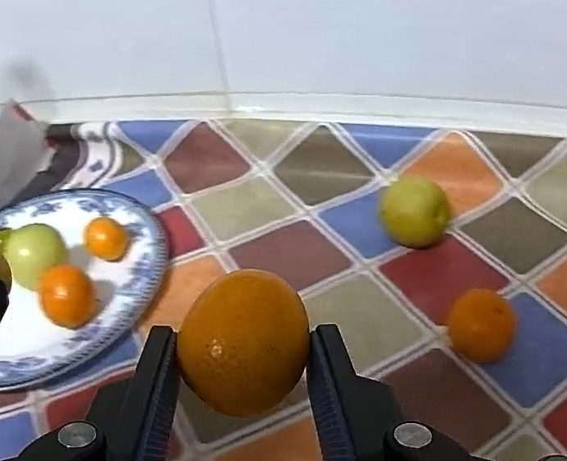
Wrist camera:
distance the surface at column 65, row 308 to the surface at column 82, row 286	2 centimetres
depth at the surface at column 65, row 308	29 centimetres
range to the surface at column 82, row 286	30 centimetres
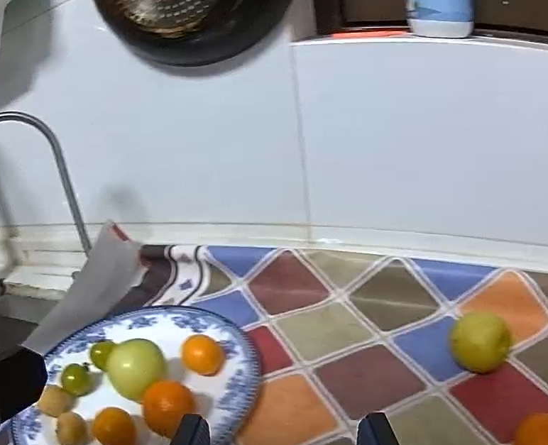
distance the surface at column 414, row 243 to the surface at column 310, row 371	16 centimetres
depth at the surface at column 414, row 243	41 centimetres
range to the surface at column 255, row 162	44 centimetres
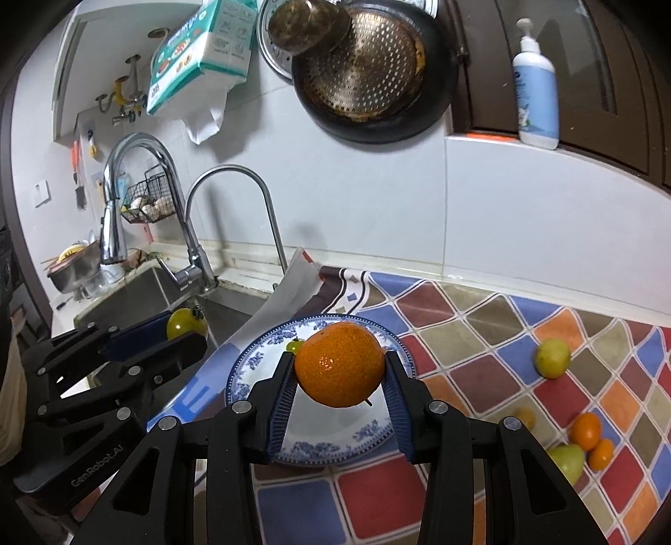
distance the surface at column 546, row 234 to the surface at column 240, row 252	59 centimetres
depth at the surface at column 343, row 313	38 centimetres
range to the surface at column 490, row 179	26 centimetres
